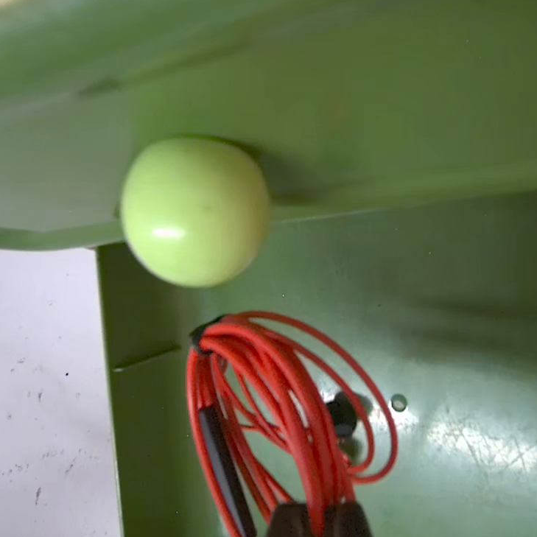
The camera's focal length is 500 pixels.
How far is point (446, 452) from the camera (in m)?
0.180
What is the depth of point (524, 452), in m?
0.169
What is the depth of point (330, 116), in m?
0.066
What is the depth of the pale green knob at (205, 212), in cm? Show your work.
True span ≈ 2.2 cm
Edges: (119, 212), (269, 212)
Span in pixels = 269 - 119 = 150 px
Depth = focal length × true span / span in pixels = 500 × 2.2 / 150 = 7.3 cm
